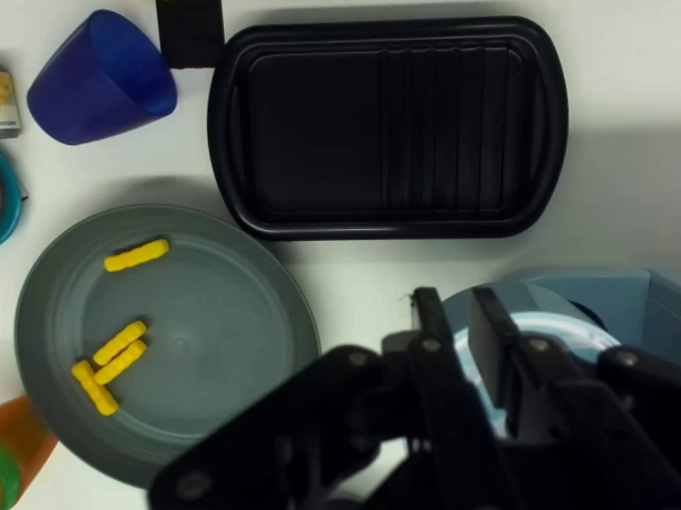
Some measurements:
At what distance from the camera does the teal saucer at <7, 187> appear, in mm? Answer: about 423 mm
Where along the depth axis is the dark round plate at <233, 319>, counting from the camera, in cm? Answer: about 44.8 cm
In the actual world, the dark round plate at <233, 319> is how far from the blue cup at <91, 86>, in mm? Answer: about 207 mm
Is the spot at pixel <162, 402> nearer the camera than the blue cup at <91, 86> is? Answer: no
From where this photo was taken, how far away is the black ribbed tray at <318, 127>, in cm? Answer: about 39.4 cm
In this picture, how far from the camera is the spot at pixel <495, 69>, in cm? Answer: about 36.8 cm
